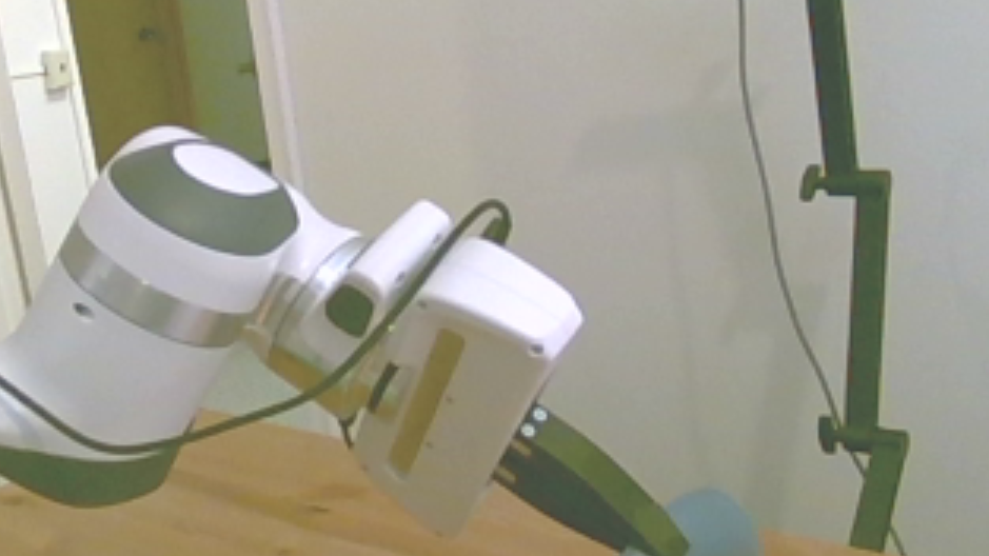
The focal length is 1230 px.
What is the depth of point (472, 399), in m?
0.60
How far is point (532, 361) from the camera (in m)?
0.56
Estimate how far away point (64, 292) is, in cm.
56.0
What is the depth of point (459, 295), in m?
0.56
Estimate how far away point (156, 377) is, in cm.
56.0
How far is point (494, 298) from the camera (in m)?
0.56
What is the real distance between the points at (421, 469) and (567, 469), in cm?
9.3
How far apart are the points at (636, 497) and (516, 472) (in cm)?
6.1
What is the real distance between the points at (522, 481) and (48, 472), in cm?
23.4
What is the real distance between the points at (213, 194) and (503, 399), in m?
0.17
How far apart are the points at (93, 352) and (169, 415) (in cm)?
4.9
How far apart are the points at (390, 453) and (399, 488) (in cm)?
2.4
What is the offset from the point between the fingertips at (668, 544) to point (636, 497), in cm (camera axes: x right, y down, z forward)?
-1.6, -2.4, -0.1
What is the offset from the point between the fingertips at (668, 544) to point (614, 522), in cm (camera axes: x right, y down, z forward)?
-2.7, -1.2, -0.4
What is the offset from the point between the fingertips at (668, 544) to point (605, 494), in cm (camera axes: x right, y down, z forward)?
-3.2, -2.6, -0.6
